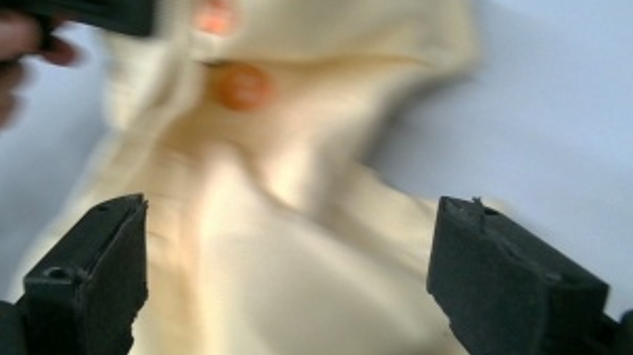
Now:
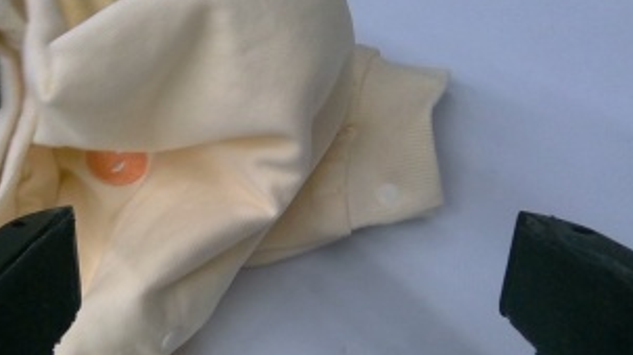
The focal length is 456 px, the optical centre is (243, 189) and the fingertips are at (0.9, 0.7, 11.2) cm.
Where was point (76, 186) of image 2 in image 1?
[204, 118]
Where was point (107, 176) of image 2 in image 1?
[235, 103]
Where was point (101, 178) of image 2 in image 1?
[228, 107]
